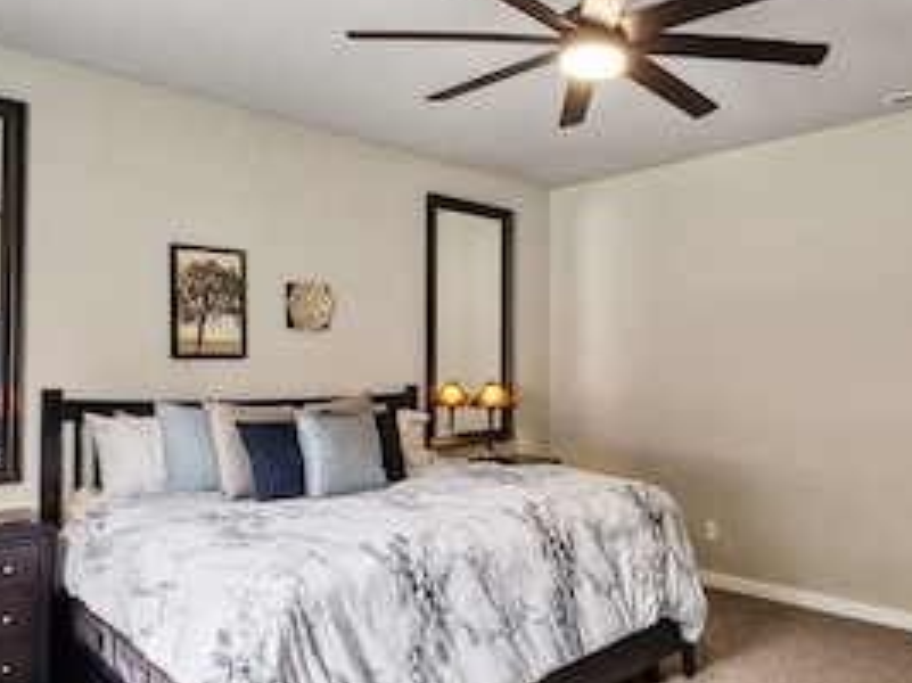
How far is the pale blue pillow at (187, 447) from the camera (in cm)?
359.4
